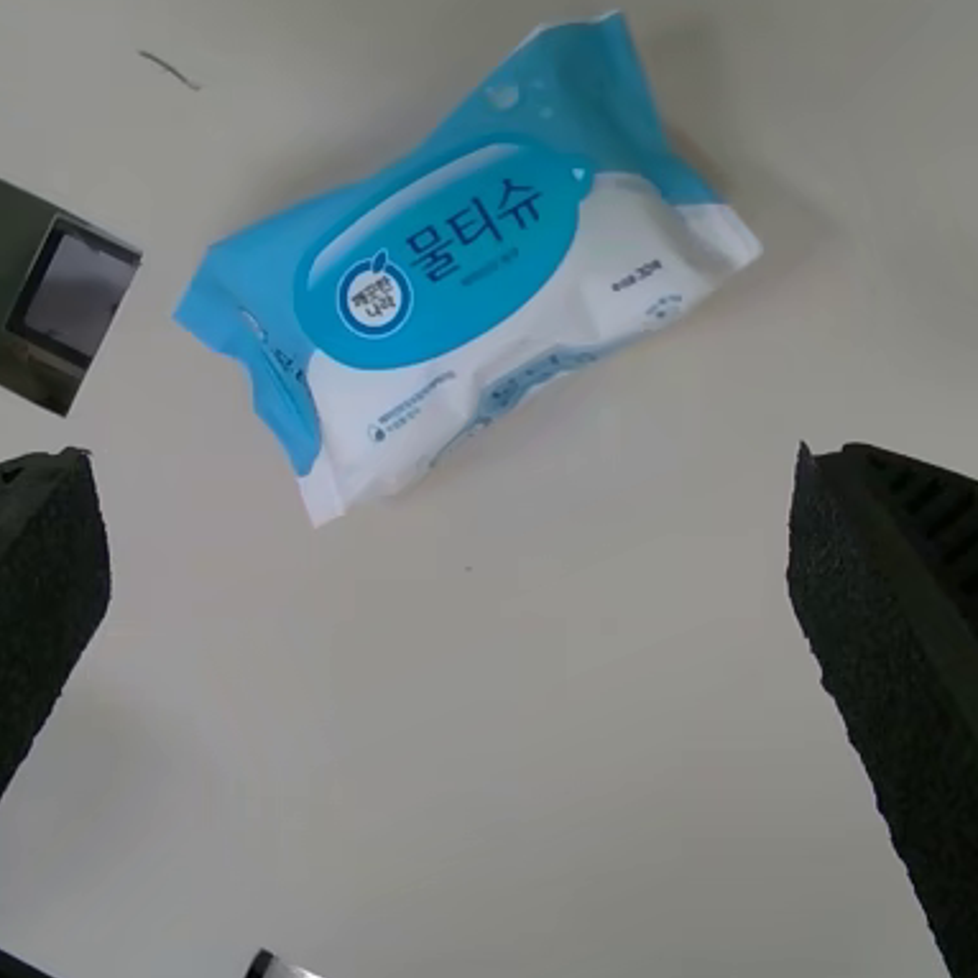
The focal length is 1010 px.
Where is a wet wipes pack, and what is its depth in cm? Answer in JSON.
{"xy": [397, 310], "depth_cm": 25.8}
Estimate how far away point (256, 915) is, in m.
0.31
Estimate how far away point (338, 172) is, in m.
0.32
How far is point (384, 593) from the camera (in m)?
0.31
